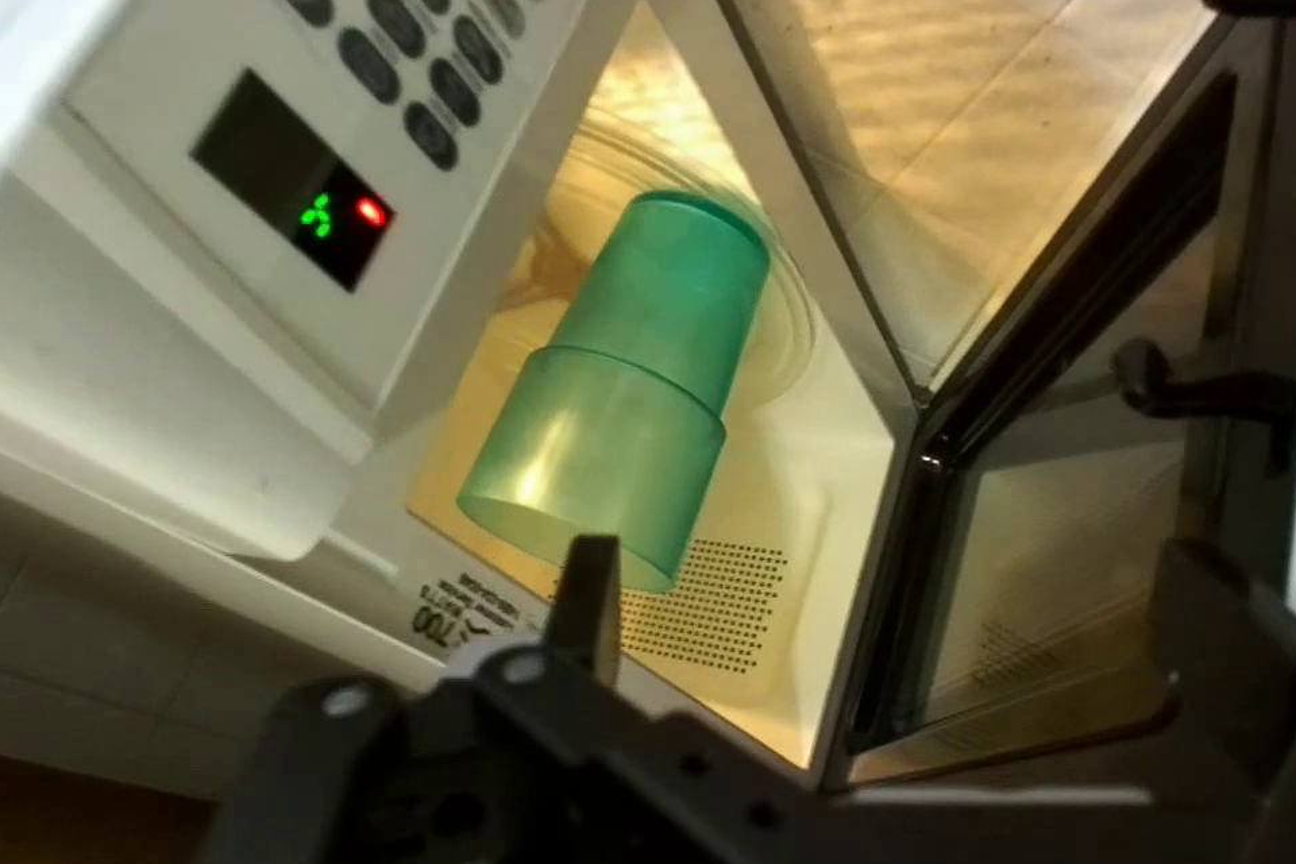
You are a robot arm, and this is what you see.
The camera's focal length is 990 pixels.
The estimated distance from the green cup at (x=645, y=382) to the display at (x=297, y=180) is 18 centimetres.
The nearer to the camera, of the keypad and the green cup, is the keypad.
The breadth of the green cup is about 7 centimetres.
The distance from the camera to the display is 17 centimetres.
